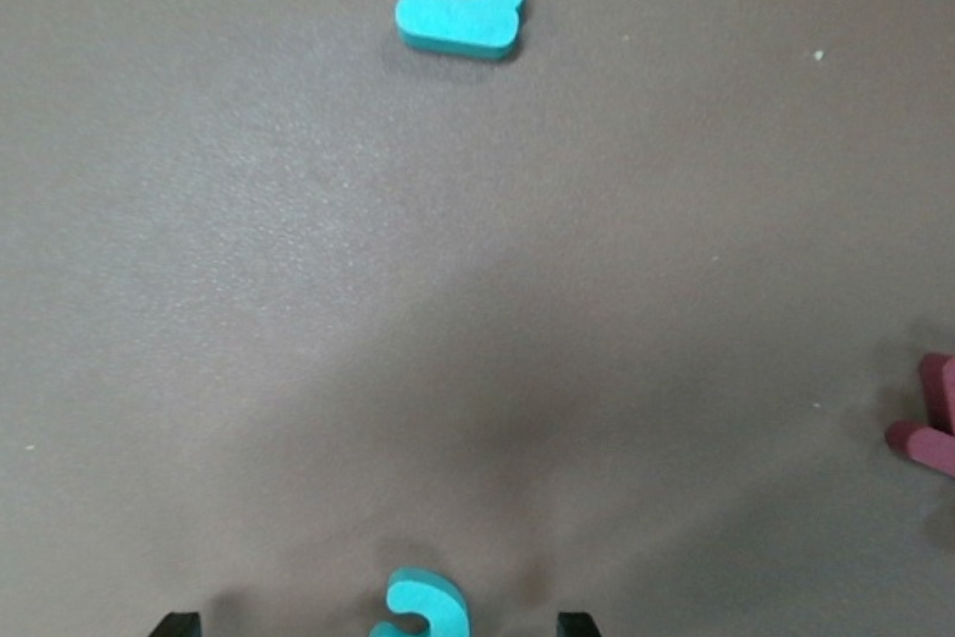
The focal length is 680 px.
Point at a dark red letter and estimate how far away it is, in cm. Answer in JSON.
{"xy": [952, 430], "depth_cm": 14.5}
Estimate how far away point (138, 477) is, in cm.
15.7
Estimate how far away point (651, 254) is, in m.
0.149
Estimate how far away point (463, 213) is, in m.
0.149
